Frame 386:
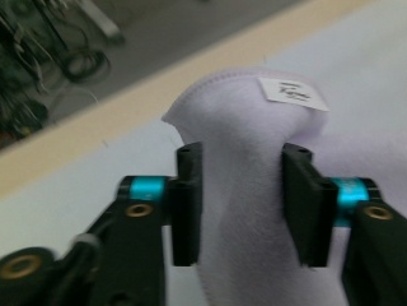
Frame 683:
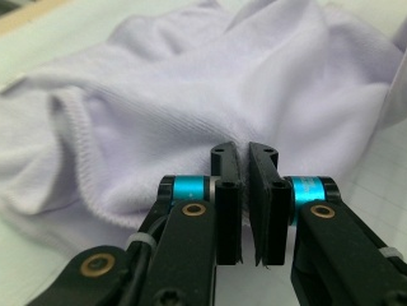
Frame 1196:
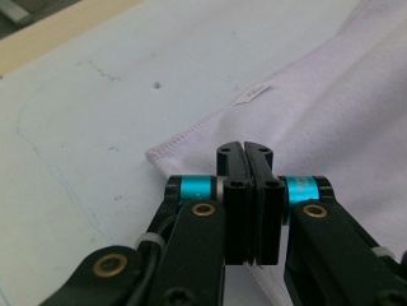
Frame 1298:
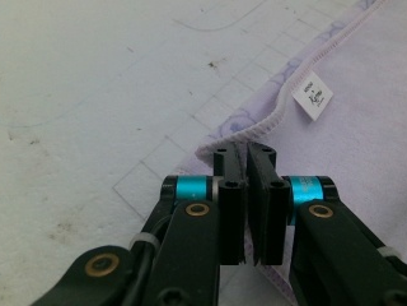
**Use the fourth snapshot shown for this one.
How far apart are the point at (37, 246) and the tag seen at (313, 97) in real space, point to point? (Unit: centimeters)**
about 16.4 cm

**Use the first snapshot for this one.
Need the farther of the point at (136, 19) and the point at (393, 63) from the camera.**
the point at (136, 19)

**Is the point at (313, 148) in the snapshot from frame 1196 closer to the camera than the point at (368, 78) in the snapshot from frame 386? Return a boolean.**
true

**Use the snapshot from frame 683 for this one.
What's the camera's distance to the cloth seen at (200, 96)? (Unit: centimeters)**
about 13.5 cm

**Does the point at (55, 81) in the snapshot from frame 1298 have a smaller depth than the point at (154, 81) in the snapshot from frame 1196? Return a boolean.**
true

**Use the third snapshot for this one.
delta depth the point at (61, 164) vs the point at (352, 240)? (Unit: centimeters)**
about 11.4 cm

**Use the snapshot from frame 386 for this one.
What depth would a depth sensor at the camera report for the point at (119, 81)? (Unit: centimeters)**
about 118.5 cm

